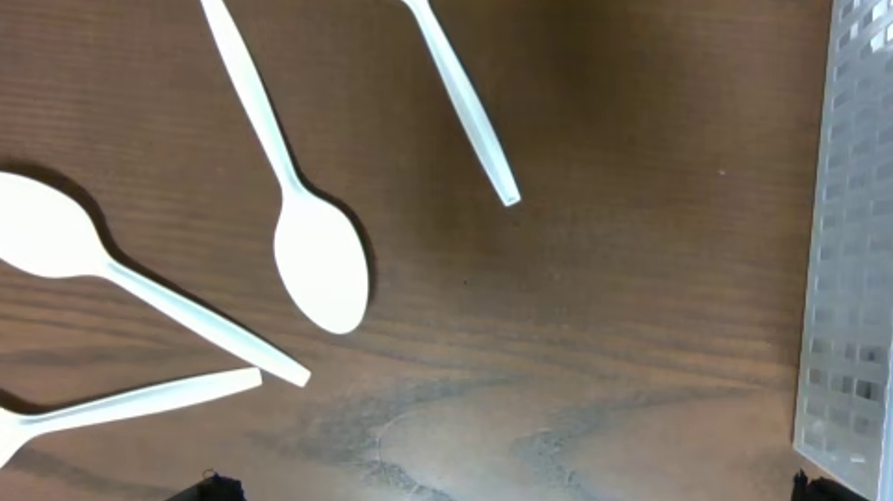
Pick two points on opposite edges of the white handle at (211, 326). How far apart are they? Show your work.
True size ≈ 10.2 cm
Edge pixels: (108, 270), (307, 378)
Size in pixels = √((307 − 108)² + (378 − 270)²) = 226 px
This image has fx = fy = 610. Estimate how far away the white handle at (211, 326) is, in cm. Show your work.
Depth = focal length × true size ÷ size in pixels = 610 × 10.2 ÷ 226 = 27.5 cm
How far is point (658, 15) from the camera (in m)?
0.280
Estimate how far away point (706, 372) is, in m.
0.281
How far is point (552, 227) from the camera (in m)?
0.279
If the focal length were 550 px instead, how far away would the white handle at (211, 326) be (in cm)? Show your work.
Depth = focal length × true size ÷ size in pixels = 550 × 10.2 ÷ 226 = 24.8 cm
